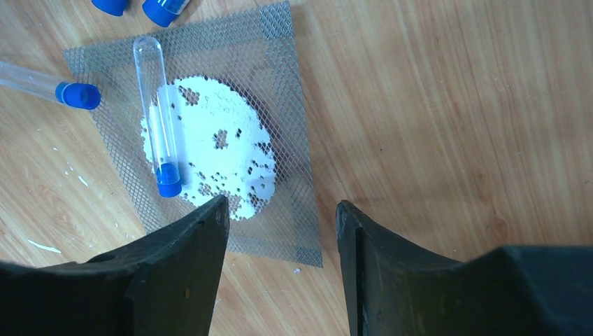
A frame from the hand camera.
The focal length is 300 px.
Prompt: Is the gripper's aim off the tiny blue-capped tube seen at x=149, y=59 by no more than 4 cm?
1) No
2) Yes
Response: 1) No

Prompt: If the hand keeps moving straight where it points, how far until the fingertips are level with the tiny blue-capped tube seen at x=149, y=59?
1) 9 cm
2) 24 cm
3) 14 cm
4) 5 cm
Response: 4) 5 cm

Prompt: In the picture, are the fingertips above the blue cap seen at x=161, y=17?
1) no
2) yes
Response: 1) no

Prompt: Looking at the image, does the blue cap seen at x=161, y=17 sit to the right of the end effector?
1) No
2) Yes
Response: 1) No

